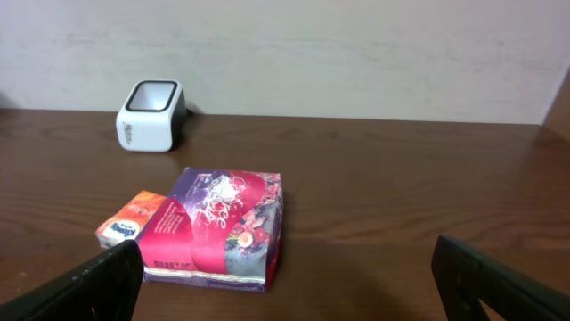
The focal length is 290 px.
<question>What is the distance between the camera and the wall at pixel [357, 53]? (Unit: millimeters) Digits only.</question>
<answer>529</answer>
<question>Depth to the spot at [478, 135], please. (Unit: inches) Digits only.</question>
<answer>21.2</answer>
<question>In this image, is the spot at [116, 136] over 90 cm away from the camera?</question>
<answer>Nope.</answer>
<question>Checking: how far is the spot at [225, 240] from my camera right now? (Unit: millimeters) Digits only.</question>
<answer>237</answer>
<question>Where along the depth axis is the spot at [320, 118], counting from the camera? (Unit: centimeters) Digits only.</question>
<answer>59.1</answer>
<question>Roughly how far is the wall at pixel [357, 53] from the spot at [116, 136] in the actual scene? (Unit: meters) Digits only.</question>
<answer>0.459</answer>
